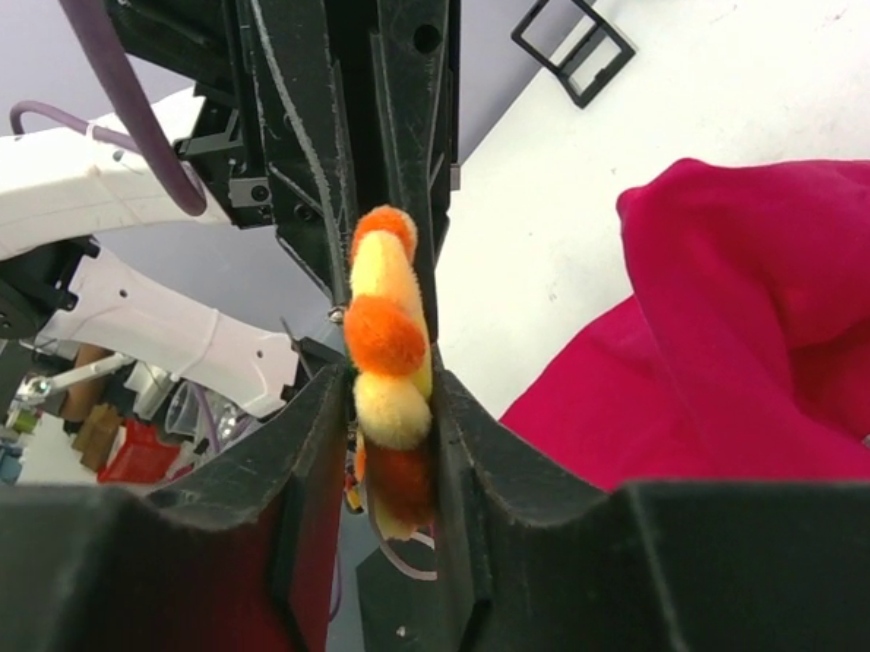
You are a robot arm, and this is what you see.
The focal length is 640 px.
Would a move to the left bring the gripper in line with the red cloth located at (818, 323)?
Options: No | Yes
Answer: No
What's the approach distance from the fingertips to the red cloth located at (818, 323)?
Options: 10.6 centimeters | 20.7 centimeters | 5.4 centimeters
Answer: 10.6 centimeters
